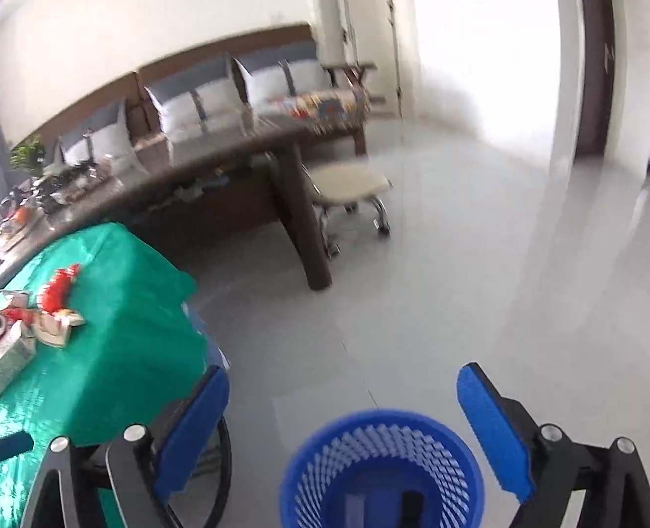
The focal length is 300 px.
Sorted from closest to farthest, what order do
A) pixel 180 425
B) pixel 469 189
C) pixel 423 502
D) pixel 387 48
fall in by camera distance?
pixel 180 425, pixel 423 502, pixel 469 189, pixel 387 48

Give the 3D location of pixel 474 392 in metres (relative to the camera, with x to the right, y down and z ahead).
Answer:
(0.052, 0.044, 0.089)

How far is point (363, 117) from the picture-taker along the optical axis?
64.20 inches

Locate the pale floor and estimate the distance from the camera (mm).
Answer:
(490, 284), 843 mm

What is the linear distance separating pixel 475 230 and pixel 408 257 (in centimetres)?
33.5

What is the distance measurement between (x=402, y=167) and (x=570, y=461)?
171.2 centimetres

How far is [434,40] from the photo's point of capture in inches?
74.90

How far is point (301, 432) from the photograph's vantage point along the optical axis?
0.585 metres

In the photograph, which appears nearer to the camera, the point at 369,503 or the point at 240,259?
the point at 369,503

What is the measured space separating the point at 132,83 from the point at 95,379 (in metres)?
2.265

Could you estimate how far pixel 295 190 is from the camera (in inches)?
29.43

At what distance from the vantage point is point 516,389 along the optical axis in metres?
0.569

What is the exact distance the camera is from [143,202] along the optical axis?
0.989m

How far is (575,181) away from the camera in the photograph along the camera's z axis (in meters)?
1.390

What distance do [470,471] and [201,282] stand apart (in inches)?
39.57

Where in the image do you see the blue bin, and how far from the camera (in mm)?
(381, 501), 404 mm

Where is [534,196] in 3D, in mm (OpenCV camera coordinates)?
(1059, -370, 1251)

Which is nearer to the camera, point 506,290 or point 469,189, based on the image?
point 506,290

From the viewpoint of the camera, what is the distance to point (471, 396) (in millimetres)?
91
